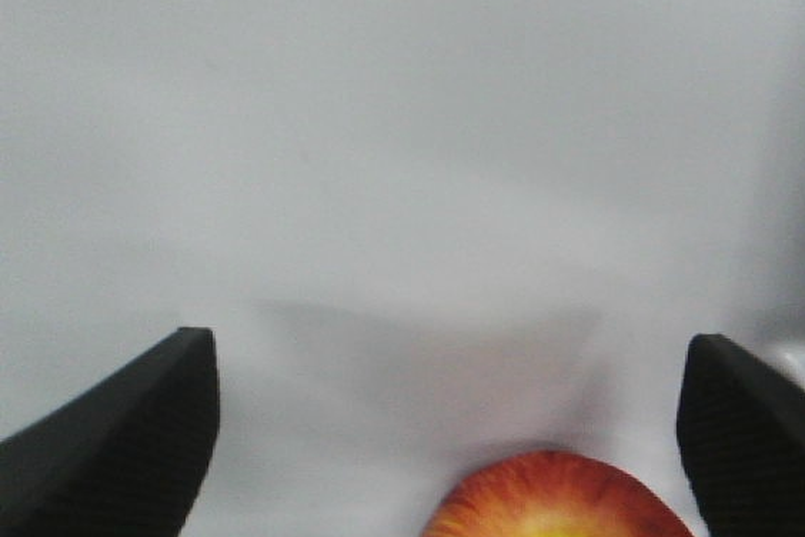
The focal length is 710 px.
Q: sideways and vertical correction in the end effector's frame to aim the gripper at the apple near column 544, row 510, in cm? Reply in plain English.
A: In the gripper frame, pointing the fingers straight at the apple near column 544, row 510 calls for a shift of 2.2cm to the right and 6.3cm down.
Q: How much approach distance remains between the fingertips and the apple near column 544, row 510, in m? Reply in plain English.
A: In the gripper's forward direction, the gap from the tips to the apple near column 544, row 510 measures 0.035m.
